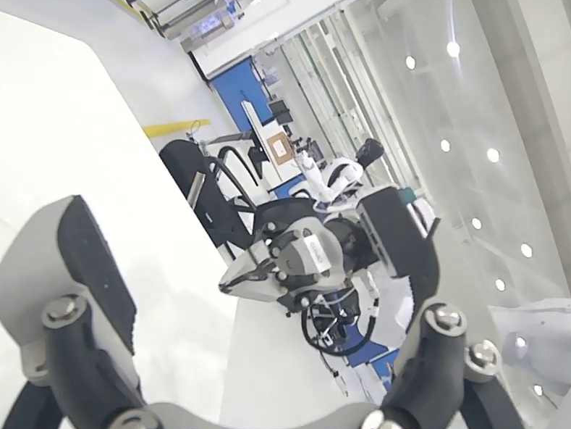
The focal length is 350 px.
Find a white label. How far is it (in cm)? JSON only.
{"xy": [314, 244], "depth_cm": 32.9}
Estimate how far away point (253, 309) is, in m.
2.65
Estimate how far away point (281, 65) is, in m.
5.93
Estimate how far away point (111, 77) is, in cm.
240.3
